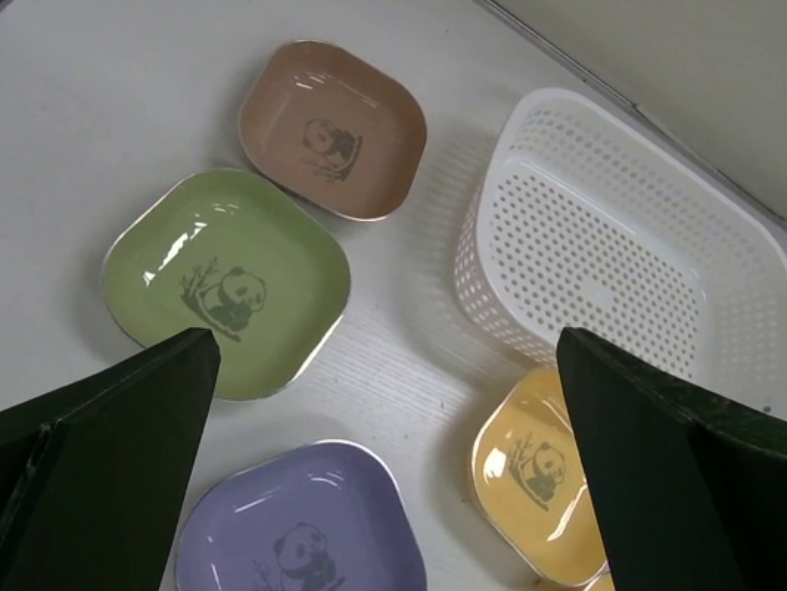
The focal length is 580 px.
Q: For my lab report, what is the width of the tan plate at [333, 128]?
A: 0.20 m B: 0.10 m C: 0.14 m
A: C: 0.14 m
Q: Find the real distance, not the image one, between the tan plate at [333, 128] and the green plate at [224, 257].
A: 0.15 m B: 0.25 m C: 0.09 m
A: A: 0.15 m
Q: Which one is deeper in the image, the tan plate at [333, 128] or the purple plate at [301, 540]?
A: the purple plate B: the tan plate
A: B: the tan plate
